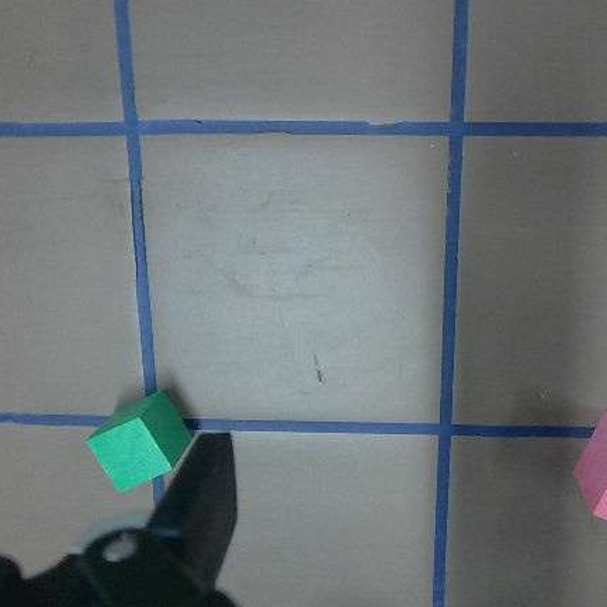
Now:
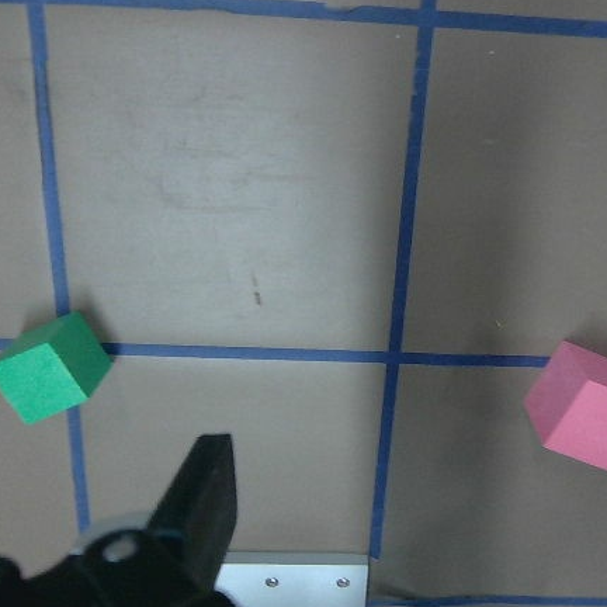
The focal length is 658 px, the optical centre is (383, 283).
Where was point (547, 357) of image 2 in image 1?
[592, 427]
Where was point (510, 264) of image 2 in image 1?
[548, 339]
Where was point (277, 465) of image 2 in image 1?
[339, 535]
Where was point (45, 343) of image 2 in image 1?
[137, 417]
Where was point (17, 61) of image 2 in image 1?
[120, 182]
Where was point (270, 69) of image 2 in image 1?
[325, 177]
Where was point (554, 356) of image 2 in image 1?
[598, 426]
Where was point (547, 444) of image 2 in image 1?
[596, 512]
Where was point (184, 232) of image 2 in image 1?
[254, 319]
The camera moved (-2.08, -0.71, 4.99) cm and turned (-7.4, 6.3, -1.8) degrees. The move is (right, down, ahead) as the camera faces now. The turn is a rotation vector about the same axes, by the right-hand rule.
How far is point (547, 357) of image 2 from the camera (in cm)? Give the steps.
Match in image 1: (592, 427)
Lens distortion: small
Without the rotation = (592, 427) rotated by (7.4, -6.3, 1.8) degrees = (508, 342)
Parallax in x = 508 - 547 = -39 px
Pixels from centre = 508 - 383 = 125 px
Depth = (focal length * move right - pixels from centre * move ahead) / parallax = (658 * (-2.08) - 125 * 4.99) / (-39) = (-1368.64 - 623.75) / (-39) = -1992.39 / (-39) = 51.1 cm
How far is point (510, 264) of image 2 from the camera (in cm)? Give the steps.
Match in image 1: (548, 339)
Lens distortion: small
Without the rotation = (548, 339) rotated by (7.4, -6.3, 1.8) degrees = (472, 257)
Parallax in x = 472 - 510 = -38 px
Pixels from centre = 472 - 383 = 89 px
Depth = (focal length * move right - pixels from centre * move ahead) / parallax = (658 * (-2.08) - 89 * 4.99) / (-38) = (-1368.64 - 444.11) / (-38) = -1812.75 / (-38) = 47.7 cm
